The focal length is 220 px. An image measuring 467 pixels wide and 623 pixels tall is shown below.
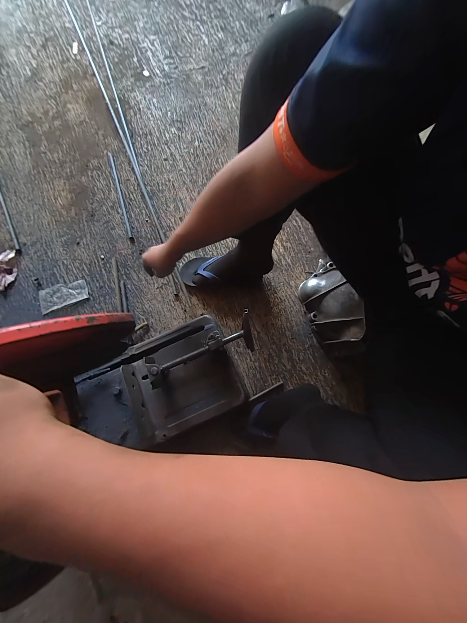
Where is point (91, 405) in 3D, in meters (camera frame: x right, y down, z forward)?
(-0.351, 0.232, 0.540)

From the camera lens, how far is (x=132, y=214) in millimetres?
734

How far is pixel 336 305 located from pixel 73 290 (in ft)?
2.55

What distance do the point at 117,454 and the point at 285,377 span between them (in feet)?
1.87

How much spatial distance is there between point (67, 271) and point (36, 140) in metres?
0.52

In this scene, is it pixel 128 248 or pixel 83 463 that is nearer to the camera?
pixel 83 463

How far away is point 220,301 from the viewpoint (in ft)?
2.18

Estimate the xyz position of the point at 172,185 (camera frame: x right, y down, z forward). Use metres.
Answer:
(-0.210, -0.439, 0.760)

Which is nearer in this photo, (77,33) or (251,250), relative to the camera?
(251,250)

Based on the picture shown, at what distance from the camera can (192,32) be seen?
0.90 m

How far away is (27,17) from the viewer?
904 millimetres

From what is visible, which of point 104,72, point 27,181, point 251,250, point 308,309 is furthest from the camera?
point 104,72

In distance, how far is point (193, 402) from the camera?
1.828ft

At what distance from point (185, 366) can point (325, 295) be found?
0.42 m

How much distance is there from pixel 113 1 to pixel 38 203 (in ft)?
3.18

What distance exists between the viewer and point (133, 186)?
2.472 feet

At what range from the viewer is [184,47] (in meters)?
0.89

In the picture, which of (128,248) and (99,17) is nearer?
(128,248)

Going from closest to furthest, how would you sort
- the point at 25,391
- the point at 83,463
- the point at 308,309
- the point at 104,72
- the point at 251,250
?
the point at 83,463 < the point at 25,391 < the point at 251,250 < the point at 308,309 < the point at 104,72

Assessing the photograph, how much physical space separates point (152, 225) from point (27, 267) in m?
0.42

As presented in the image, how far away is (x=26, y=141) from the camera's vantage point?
2.551 ft

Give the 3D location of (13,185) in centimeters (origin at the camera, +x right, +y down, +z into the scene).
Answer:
(-75.2, -43.0, 74.9)

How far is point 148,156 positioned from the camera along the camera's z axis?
0.78 meters
